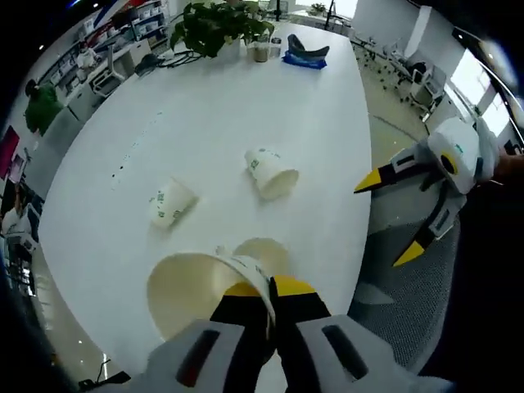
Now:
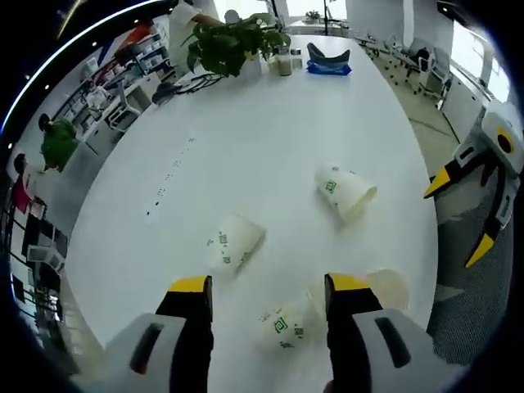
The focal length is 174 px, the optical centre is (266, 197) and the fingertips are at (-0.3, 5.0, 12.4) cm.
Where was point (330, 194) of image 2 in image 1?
[253, 171]
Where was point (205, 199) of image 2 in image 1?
[159, 166]
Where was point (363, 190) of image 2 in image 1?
[279, 170]
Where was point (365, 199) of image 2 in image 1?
[284, 180]
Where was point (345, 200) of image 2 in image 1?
[262, 176]
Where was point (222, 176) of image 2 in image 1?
[176, 148]
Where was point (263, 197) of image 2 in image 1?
[203, 169]
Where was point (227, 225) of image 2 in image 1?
[166, 187]
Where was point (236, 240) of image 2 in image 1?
[171, 199]
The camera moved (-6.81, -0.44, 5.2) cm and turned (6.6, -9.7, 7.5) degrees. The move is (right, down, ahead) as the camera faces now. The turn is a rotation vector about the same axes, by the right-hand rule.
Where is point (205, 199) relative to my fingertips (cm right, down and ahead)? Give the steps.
Match in image 1: (159, 166)
Lens distortion: too large to triangulate
Estimated depth ≈ 32.5 cm
Right of the camera ≈ -11.9 cm
Down from the camera ≈ 0.4 cm
Offset = (right, down, depth) − fingertips = (-11.9, 0.4, 32.5) − (-0.3, 5.0, 12.4) = (-11.6, -4.6, 20.1) cm
Would closing now pinch that exact spot? no
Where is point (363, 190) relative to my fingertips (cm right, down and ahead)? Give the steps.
Match in image 1: (279, 170)
Lens distortion: too large to triangulate
Estimated depth ≈ 20.4 cm
Right of the camera ≈ 12.7 cm
Down from the camera ≈ -0.9 cm
Offset = (right, down, depth) − fingertips = (12.7, -0.9, 20.4) − (-0.3, 5.0, 12.4) = (13.0, -5.9, 8.0) cm
Would closing now pinch that exact spot? no
